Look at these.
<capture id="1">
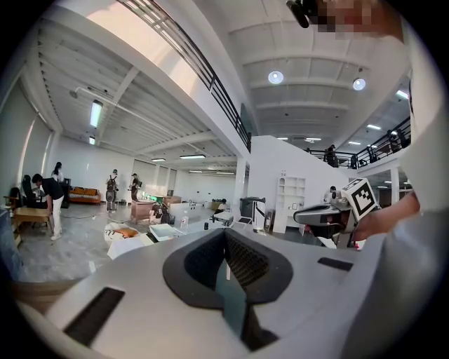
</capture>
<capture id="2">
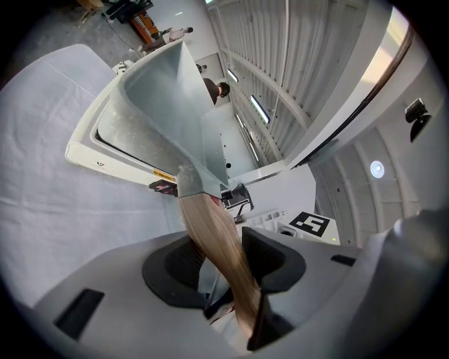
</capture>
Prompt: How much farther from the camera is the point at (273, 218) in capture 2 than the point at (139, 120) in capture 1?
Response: 1.20 m

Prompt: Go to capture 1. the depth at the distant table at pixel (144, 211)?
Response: 3.07 m

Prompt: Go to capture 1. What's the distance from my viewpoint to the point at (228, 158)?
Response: 4.29 m

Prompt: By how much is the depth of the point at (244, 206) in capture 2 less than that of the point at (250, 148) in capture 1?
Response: 2.03 m

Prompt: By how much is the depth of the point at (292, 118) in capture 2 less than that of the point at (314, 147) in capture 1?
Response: 4.72 m

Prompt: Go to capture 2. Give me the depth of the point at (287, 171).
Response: 3.66 m

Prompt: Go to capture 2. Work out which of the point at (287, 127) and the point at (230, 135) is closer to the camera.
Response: the point at (287, 127)

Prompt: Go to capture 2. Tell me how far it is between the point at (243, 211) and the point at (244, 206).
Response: 0.15 m

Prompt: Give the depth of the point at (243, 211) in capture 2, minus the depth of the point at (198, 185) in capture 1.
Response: -4.02 m

